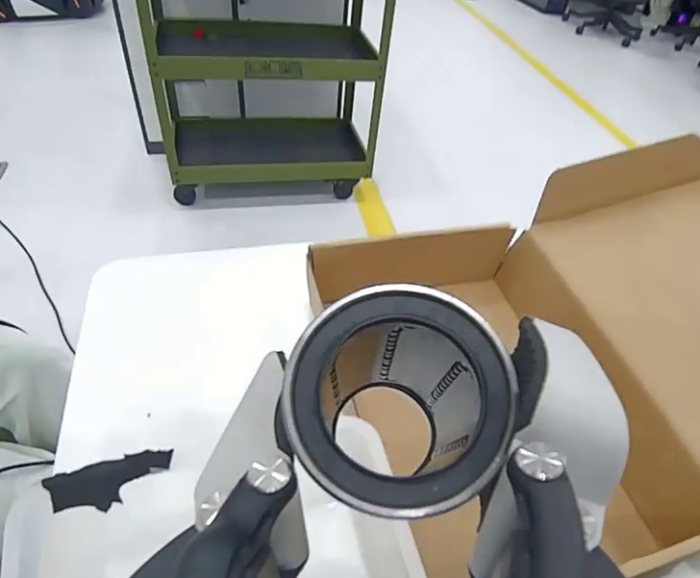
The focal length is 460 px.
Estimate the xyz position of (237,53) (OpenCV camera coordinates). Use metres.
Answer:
(-0.305, -0.629, 1.337)

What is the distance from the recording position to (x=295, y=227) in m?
1.517

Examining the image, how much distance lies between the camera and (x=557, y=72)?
8.455 feet

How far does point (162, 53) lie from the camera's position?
50.97 inches

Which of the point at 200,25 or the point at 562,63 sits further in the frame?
the point at 562,63

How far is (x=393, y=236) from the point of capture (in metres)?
0.431

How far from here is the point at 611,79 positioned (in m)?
2.601

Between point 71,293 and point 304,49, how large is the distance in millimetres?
926

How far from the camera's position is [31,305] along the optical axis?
1225 mm

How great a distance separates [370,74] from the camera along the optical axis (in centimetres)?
137.0

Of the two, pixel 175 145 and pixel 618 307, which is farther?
pixel 175 145

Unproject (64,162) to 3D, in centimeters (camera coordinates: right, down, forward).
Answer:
(-100.5, -44.1, 172.0)

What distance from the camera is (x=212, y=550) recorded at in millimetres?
71

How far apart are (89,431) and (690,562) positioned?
17.98 inches

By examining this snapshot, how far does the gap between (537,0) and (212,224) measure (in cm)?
321.5

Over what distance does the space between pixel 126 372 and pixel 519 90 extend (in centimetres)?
245.0

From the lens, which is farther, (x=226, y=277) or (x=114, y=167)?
(x=114, y=167)
